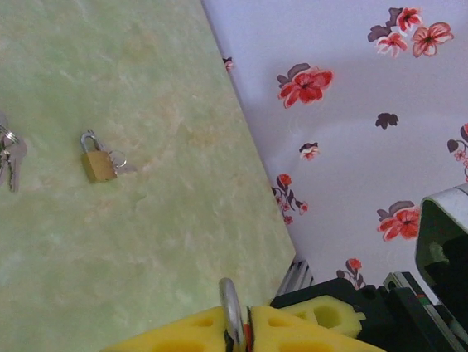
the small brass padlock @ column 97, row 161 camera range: 10.5 inches
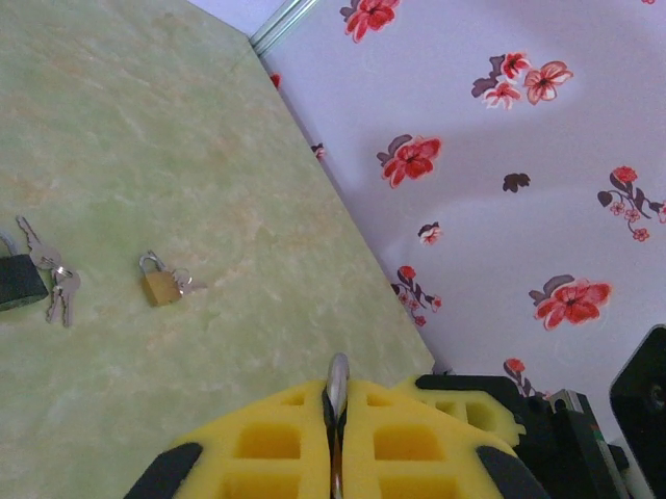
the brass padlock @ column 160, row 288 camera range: 12.3 inches
